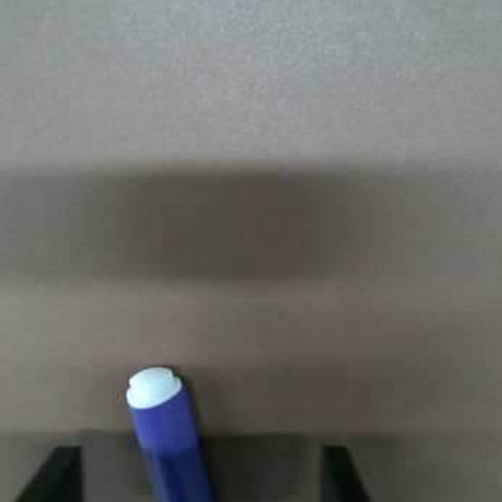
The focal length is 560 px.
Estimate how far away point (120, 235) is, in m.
0.140
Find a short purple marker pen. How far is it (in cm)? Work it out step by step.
Position in the image: (159, 404)
Edges: (155, 493), (207, 478)
Size in pixels = sqrt((207 - 155)^2 + (493 - 478)^2) = 54 px
Real size: about 1.4 cm
Distance from the camera = focal length * real size / size in pixels = 560 * 1.4 / 54 = 14.5 cm
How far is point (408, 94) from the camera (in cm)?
12.8
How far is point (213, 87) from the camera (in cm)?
13.0
